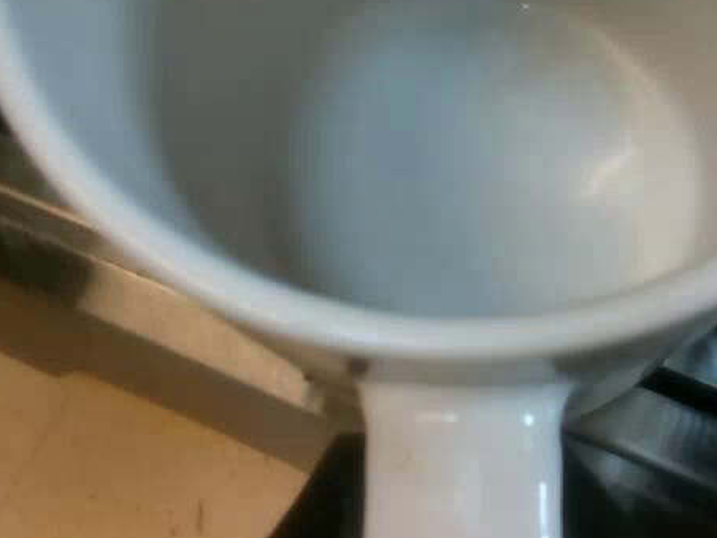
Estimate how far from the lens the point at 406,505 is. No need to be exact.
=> 86 mm
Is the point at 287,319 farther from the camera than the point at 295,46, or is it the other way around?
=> The point at 295,46
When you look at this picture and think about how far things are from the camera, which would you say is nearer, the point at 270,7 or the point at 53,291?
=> The point at 270,7
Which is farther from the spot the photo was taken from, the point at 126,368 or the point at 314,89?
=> The point at 126,368
